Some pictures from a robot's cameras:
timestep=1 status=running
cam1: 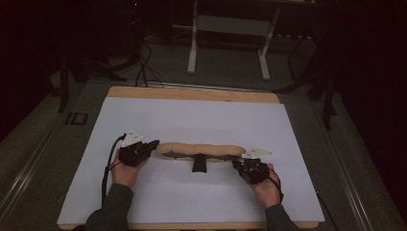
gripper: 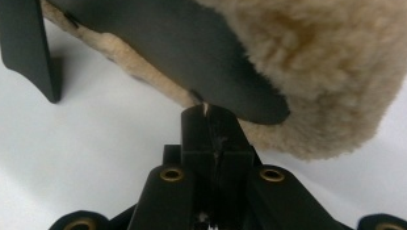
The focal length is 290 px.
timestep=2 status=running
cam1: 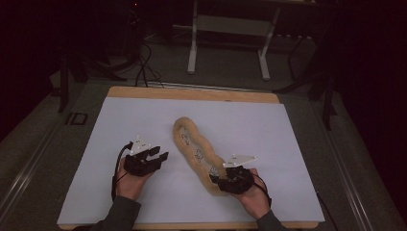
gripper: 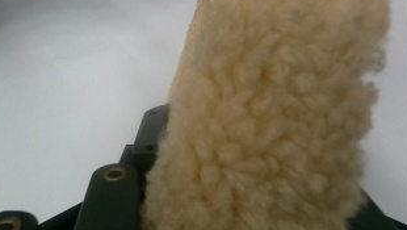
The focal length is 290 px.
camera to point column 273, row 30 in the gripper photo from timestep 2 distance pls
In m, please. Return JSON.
{"value_m": 0.067}
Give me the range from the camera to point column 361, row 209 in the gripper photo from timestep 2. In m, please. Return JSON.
{"value_m": 0.068}
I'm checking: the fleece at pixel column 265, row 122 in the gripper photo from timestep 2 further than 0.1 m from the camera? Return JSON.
{"value": false}
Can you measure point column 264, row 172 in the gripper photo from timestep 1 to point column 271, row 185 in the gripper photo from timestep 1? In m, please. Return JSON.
{"value_m": 0.006}
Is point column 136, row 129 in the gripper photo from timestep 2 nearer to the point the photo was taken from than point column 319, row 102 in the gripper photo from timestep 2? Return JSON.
{"value": false}
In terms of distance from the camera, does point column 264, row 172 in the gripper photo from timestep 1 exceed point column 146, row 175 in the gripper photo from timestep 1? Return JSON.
{"value": false}
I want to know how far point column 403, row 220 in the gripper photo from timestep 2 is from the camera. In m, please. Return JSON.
{"value_m": 0.148}
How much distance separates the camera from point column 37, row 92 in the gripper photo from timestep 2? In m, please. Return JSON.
{"value_m": 0.190}
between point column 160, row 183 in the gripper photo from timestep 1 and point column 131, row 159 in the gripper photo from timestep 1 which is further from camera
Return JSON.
{"value": "point column 131, row 159 in the gripper photo from timestep 1"}
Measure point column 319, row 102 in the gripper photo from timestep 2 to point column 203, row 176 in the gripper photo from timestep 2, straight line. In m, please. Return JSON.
{"value_m": 0.031}
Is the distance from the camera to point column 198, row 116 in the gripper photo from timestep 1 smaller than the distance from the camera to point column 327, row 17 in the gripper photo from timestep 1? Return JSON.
{"value": false}
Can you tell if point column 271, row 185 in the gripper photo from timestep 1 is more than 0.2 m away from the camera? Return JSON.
{"value": false}
